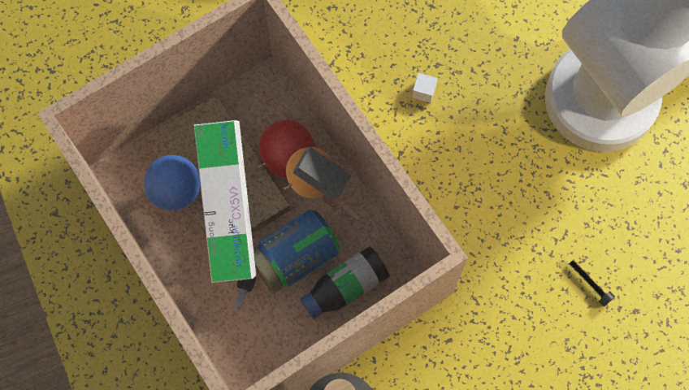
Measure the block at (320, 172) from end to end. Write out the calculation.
Physical size ~ 6.0 cm
Opposite edges: (300, 158), (343, 188)
Size in the image = sqrt((343 - 300)**2 + (188 - 158)**2) = 52 px
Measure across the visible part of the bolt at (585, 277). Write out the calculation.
Physical size ~ 6.5 cm
Opposite edges: (570, 262), (609, 301)
Size in the image = sqrt((609 - 570)**2 + (301 - 262)**2) = 55 px
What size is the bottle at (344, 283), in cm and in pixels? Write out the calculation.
Physical size ~ 10.6 cm
Opposite edges: (306, 309), (381, 260)
Size in the image = sqrt((381 - 306)**2 + (309 - 260)**2) = 90 px
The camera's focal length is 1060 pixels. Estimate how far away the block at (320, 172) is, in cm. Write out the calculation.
Depth = focal length * physical size / size in the image = 1060 * 6.0 / 52 = 122.3 cm
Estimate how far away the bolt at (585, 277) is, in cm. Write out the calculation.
Depth = focal length * physical size / size in the image = 1060 * 6.5 / 55 = 125.3 cm
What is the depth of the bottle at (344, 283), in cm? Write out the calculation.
Depth = focal length * physical size / size in the image = 1060 * 10.6 / 90 = 124.8 cm
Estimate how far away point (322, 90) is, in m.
1.228
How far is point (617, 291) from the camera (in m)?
1.287
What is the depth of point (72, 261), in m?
1.302
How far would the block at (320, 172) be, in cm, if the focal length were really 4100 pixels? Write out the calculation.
Depth = focal length * physical size / size in the image = 4100 * 6.0 / 52 = 473.1 cm
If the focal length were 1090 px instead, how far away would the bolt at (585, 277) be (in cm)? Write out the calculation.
Depth = focal length * physical size / size in the image = 1090 * 6.5 / 55 = 128.8 cm
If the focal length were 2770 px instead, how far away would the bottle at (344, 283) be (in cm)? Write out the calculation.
Depth = focal length * physical size / size in the image = 2770 * 10.6 / 90 = 326.2 cm
